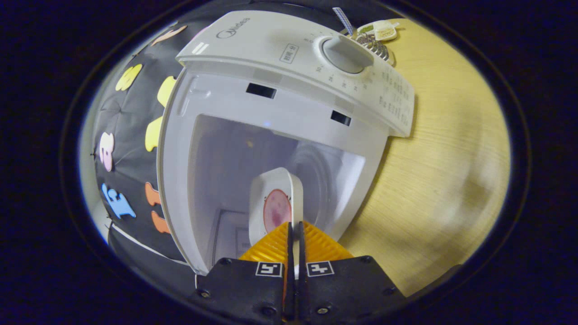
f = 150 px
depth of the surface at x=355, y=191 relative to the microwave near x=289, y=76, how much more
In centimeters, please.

8.2 cm

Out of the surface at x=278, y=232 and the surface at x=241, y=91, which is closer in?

the surface at x=241, y=91

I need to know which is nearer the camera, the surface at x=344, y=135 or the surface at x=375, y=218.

the surface at x=344, y=135

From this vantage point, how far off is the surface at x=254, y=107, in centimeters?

10.0 cm

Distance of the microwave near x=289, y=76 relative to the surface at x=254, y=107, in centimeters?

3.8 cm

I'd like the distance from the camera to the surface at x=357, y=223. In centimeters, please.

18.0 cm

